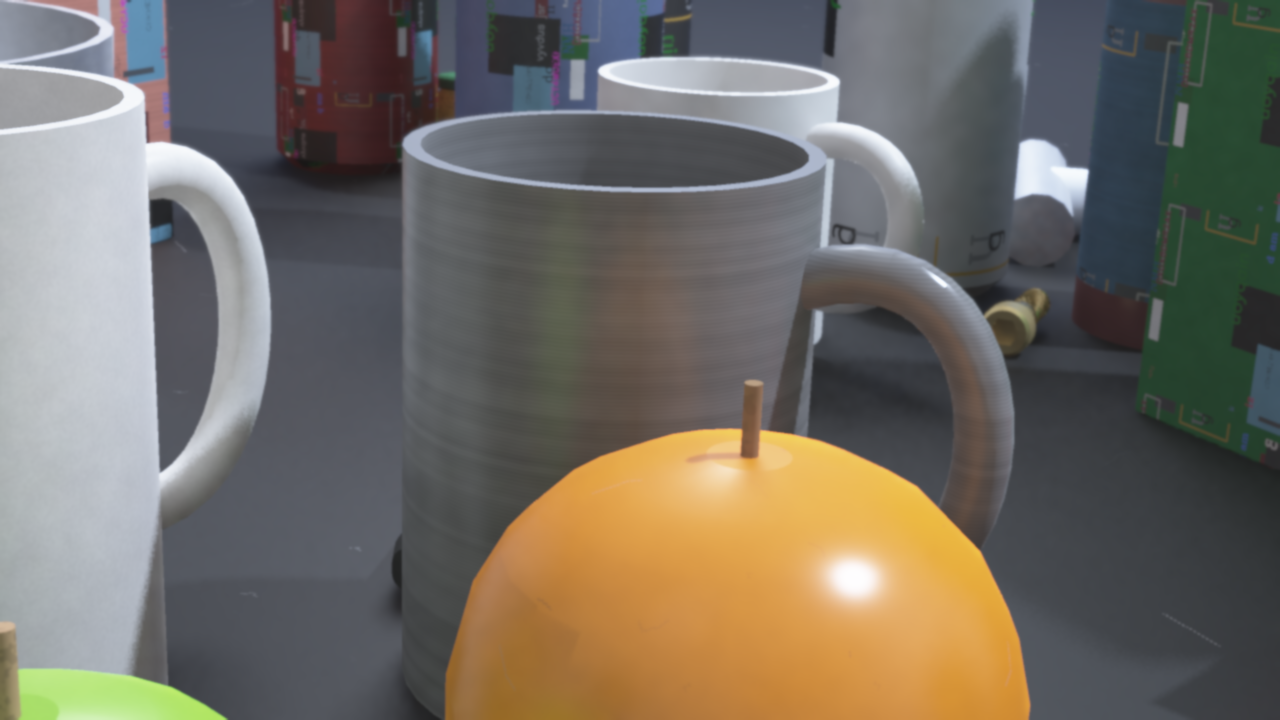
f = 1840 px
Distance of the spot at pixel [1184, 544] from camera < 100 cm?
Yes
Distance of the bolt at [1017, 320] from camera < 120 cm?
Yes
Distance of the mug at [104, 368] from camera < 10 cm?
No
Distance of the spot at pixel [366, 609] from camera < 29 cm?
No
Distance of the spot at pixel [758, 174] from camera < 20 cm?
No
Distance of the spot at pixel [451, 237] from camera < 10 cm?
No
